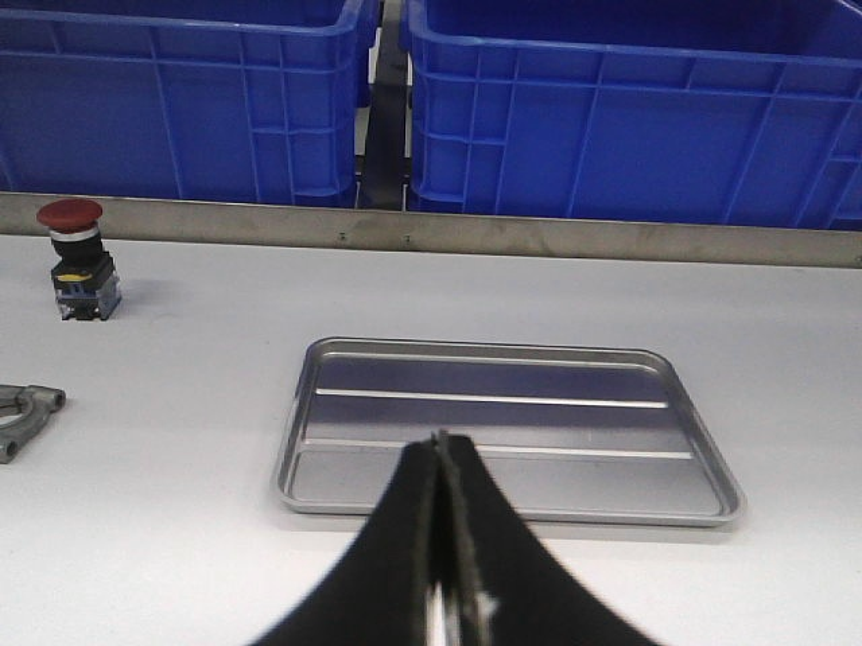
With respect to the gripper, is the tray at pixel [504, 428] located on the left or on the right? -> To grasp the tray at pixel [504, 428], the jaws have to slide right.
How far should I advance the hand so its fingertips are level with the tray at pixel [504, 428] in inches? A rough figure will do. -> Counting only the direction the gripper points, the tray at pixel [504, 428] is ahead of the jaw tips by 9 inches.
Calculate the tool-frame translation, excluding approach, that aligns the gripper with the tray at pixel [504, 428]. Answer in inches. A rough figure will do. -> The in-plane displacement from the gripper axis to the tray at pixel [504, 428] amounts to 2 inches to the right and 5 inches down.
